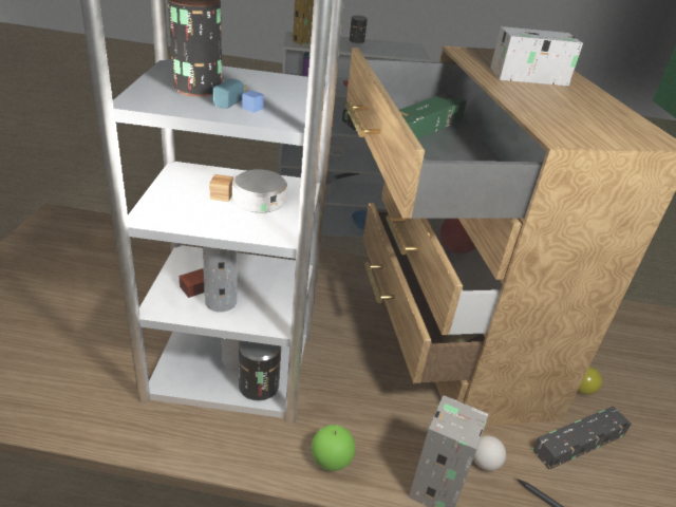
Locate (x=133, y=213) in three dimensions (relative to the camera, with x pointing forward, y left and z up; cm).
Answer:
(86.0, 30.2, 5.9)

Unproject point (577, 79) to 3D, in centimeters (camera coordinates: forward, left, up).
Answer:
(100.7, -41.4, 30.1)

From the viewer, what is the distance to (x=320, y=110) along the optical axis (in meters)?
0.701

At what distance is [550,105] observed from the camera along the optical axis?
0.884 meters

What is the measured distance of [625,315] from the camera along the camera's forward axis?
1382 millimetres

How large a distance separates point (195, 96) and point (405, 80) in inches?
18.32

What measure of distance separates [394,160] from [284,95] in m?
0.182

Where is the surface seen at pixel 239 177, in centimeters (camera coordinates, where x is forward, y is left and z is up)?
(90.9, 15.4, 11.8)

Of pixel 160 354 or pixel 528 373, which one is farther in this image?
pixel 160 354

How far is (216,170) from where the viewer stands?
99.4 centimetres

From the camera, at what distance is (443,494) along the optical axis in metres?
0.893

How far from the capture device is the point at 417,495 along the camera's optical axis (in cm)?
92.2

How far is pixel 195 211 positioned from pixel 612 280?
25.53 inches

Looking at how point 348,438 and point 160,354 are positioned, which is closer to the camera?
point 348,438

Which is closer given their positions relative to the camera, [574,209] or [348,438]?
[574,209]

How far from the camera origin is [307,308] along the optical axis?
1156 mm

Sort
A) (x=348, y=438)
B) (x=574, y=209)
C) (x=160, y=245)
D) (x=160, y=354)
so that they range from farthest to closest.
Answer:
(x=160, y=245)
(x=160, y=354)
(x=348, y=438)
(x=574, y=209)

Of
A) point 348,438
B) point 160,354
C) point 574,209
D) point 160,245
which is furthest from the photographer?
point 160,245

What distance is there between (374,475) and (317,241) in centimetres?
41.5

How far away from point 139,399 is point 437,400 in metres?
0.547

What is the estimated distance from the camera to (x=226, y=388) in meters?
1.060

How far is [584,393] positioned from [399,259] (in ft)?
1.492

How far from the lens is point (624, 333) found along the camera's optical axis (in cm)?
132.7
